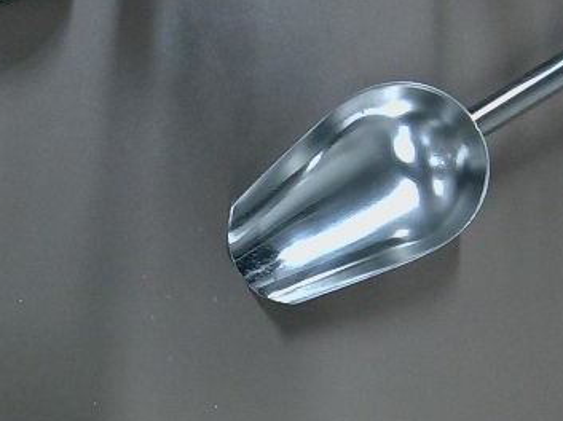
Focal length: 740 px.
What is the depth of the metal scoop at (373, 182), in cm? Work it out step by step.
Actual span: about 20.0 cm
Opposite edges: (232, 253), (558, 90)
Span in the image = sqrt((558 - 232)^2 + (253 - 90)^2) = 364 px
Depth = focal length * actual span / span in the image = 740 * 20.0 / 364 = 40.7 cm
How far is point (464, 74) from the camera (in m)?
0.448
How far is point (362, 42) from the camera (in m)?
0.451
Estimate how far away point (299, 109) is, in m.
0.446
